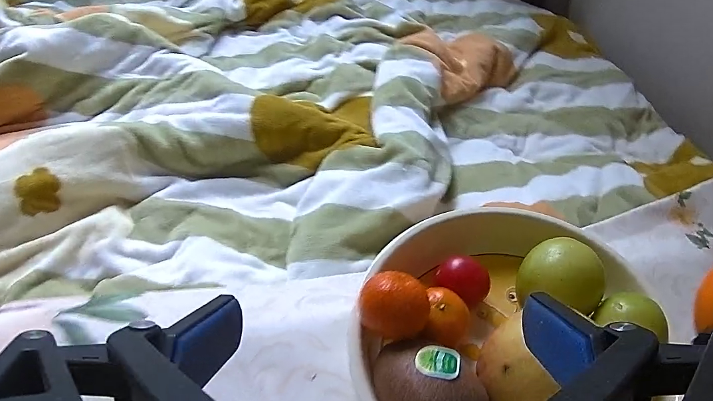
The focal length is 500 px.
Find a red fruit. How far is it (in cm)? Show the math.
Pixel: (460, 274)
Opposite edges: (441, 263), (488, 293)
Size in pixels = √((488 - 441)² + (293 - 263)²) = 56 px
Real size ≈ 3.3 cm
Depth = focal length × real size / size in pixels = 500 × 3.3 / 56 = 29.5 cm
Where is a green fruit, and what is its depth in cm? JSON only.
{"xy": [564, 268], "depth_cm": 25.9}
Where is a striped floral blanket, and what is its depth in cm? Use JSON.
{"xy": [191, 124], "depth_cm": 60.7}
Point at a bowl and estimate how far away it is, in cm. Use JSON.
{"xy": [501, 235], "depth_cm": 31.4}
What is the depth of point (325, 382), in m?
0.249
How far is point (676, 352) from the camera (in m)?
0.089
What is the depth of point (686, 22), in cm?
89.6
